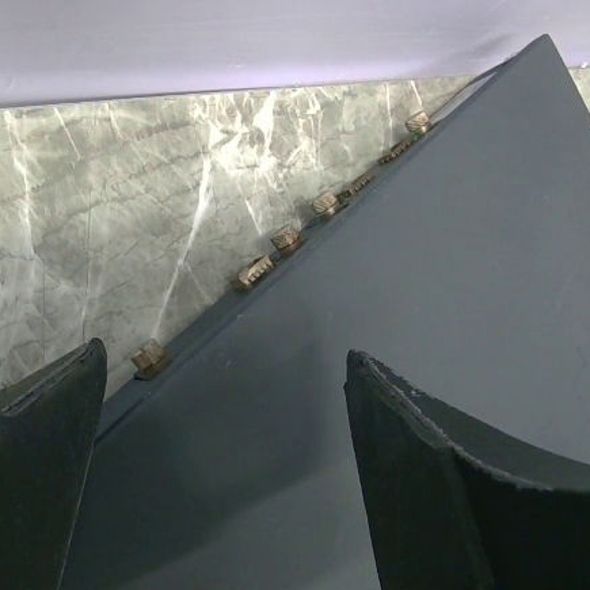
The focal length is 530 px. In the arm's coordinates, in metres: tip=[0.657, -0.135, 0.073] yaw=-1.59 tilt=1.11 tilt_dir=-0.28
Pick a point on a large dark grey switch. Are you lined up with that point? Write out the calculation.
Large dark grey switch: pixel (494, 266)
Spot straight below the gripper: (211, 360)
Gap right in the picture ≈ 0.124 m
Gap up in the picture ≈ 0.041 m
Picture right, in the arm's axes = (cos(yaw), sin(yaw)) = (cos(-1.59), sin(-1.59)) = (-0.019, -1.000)
Picture up, in the arm's axes = (-sin(yaw), cos(yaw)) = (1.000, -0.019)
Move = gap right * picture right + gap up * picture up = 0.124 * (-0.019, -1.000) + 0.041 * (1.000, -0.019) = (0.039, -0.125) m
New position = tip + move = (0.657, -0.135) + (0.039, -0.125) = (0.696, -0.260) m
Length of the move = sqrt(0.039^2 + (-0.125)^2) = 0.131 m
Lined up (within 0.02 m)? 0.131 >= 0.02, so no
